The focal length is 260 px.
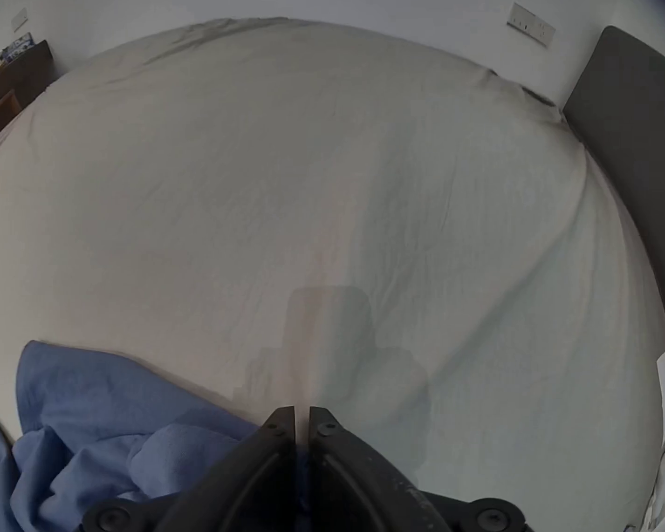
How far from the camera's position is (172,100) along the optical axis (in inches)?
10.94

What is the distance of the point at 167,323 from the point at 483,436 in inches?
8.48

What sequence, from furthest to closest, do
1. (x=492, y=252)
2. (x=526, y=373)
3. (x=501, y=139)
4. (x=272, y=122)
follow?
1. (x=501, y=139)
2. (x=272, y=122)
3. (x=492, y=252)
4. (x=526, y=373)

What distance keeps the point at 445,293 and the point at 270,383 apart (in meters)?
0.130

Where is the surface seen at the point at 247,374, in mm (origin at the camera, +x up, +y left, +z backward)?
(-60, 47, -133)

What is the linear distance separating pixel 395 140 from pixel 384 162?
0.048m

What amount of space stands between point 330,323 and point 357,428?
0.206ft

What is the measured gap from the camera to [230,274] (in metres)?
0.161

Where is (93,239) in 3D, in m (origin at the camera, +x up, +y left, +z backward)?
(0.029, 0.197, -0.160)

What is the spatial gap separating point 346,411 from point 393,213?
148mm

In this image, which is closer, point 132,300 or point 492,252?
point 132,300

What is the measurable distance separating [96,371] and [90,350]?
29 mm

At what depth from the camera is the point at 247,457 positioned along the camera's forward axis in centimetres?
6.2

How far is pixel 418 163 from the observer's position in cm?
24.7

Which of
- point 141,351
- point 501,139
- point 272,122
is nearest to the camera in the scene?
point 141,351

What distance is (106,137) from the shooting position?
232mm

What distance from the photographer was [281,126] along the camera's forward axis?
0.252 metres

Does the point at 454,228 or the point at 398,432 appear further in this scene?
the point at 454,228

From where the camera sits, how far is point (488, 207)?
0.233m

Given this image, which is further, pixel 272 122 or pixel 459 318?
pixel 272 122

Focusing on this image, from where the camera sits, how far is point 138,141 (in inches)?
8.94

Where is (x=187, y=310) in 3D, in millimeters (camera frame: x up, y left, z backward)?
(-26, 90, -145)

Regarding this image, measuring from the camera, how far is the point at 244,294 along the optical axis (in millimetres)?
156
